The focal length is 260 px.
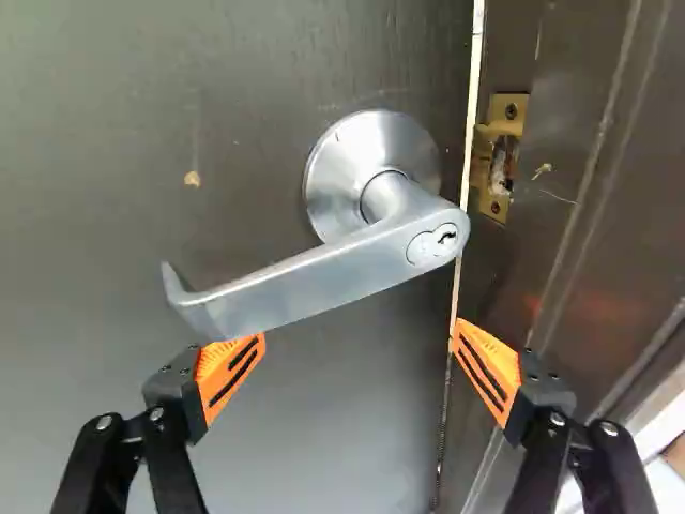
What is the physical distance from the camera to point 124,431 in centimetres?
10.1

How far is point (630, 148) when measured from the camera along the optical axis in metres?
0.086

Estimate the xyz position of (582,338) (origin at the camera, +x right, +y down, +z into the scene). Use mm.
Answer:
(117, 36, 128)

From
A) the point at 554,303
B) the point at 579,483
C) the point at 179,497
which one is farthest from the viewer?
the point at 554,303

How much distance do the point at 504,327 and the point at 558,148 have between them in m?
0.110

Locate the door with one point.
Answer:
(97,258)

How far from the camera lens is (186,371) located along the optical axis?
4.70 inches

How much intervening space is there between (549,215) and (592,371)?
0.275ft

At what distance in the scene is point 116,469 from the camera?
96 mm

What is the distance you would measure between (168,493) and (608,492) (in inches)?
5.70

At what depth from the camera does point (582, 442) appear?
9.9cm

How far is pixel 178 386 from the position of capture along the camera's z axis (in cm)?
10.9

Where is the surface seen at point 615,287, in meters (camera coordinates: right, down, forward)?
(0.112, 0.008, 0.106)

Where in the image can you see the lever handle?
(311, 281)

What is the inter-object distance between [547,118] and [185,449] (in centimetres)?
19.4

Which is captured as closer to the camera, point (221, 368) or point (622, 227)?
point (622, 227)

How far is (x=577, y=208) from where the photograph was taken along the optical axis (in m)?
0.107

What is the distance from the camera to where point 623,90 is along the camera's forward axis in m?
0.082
